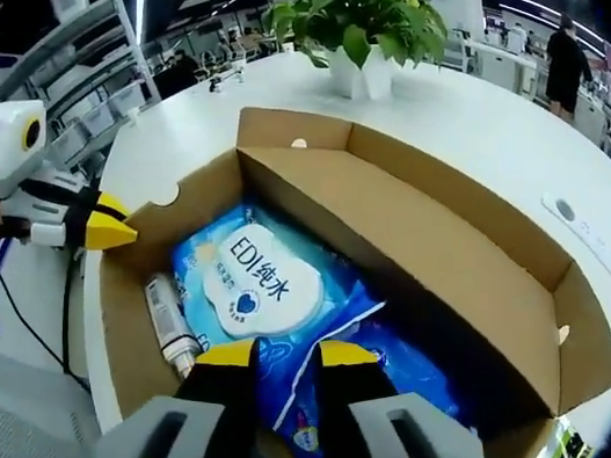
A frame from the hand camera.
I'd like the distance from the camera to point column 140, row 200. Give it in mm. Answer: Around 364mm.
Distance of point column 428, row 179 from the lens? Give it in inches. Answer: The camera is 9in from point column 428, row 179.
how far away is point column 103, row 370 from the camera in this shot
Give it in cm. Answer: I'd say 16cm.
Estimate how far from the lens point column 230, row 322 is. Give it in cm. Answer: Approximately 15cm.
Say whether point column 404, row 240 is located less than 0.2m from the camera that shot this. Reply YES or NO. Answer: YES
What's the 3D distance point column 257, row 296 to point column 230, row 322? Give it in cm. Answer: It's about 3cm.
